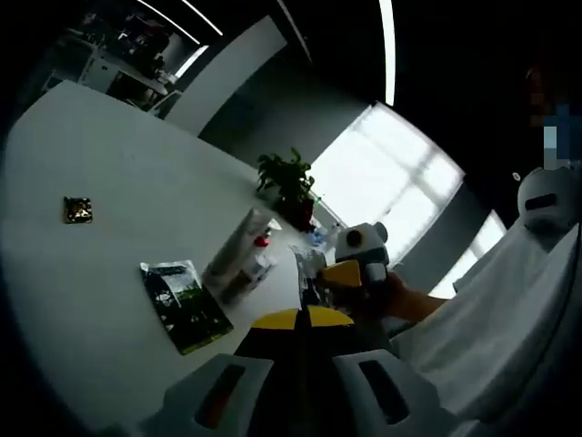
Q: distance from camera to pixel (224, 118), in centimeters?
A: Approx. 317.0 cm
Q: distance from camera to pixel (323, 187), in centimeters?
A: Approx. 258.1 cm
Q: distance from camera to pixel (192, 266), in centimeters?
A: Approx. 33.4 cm
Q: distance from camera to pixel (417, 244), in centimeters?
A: Approx. 206.2 cm
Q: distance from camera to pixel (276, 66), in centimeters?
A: Approx. 294.9 cm
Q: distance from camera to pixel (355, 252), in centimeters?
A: Approx. 26.4 cm
